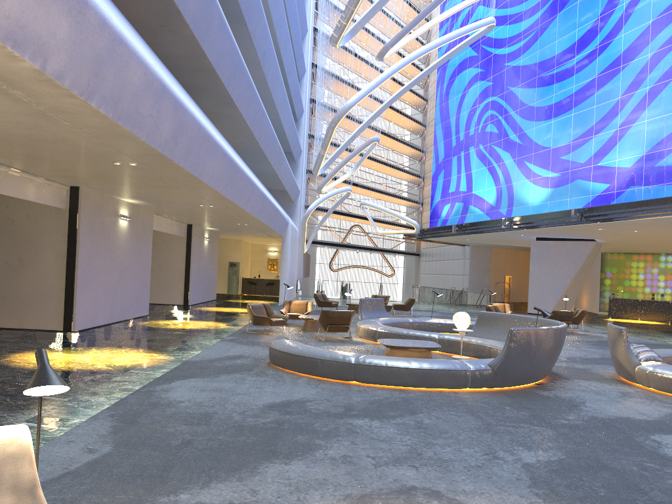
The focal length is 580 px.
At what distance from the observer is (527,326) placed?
1201cm

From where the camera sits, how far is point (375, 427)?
647cm

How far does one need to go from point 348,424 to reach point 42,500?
4374mm

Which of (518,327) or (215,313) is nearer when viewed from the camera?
(518,327)

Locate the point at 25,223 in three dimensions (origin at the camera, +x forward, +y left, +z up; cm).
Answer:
(1372, 733, 114)

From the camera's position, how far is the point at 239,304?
26813 mm

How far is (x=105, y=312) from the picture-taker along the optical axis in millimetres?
15514

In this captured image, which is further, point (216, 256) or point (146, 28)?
point (216, 256)

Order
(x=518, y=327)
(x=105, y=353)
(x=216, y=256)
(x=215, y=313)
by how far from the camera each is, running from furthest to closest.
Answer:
(x=216, y=256), (x=215, y=313), (x=518, y=327), (x=105, y=353)

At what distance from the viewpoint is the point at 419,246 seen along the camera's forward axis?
58260 mm

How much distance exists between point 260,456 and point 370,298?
12.1 meters

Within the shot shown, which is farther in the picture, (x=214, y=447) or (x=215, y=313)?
(x=215, y=313)

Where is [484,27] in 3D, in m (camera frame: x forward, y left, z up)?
(24.61, -6.29, 10.32)

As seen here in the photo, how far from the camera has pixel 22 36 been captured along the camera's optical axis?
498cm

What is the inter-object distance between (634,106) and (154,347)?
67.4ft

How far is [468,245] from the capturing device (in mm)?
44204

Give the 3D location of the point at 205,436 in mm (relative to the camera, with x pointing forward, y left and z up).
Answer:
(5827, 1312, -1645)

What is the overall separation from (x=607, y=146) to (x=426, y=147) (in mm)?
34836

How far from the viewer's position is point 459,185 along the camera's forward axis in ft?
118

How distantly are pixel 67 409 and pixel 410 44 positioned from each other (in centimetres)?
5675

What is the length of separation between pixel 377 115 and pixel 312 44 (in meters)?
19.1

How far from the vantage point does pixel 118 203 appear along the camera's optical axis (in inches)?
631

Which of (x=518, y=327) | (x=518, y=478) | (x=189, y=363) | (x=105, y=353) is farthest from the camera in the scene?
(x=518, y=327)
